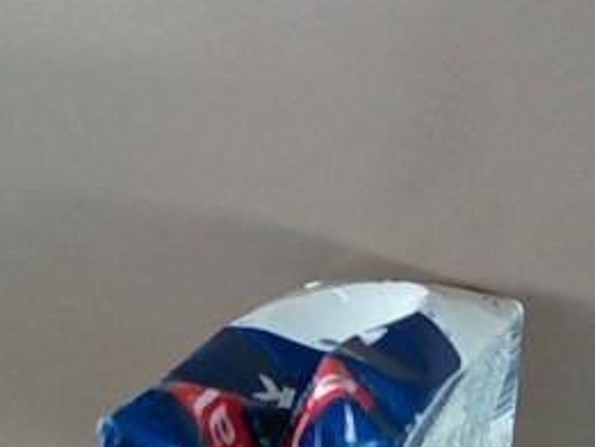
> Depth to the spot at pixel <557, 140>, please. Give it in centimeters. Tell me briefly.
It's 29.2 centimetres away.
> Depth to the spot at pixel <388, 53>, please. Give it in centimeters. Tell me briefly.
It's 30.3 centimetres away.
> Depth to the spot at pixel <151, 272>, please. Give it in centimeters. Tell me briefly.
It's 34.4 centimetres away.
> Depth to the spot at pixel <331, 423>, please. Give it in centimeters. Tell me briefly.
It's 12.6 centimetres away.
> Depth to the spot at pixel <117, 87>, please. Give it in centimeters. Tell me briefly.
It's 33.6 centimetres away.
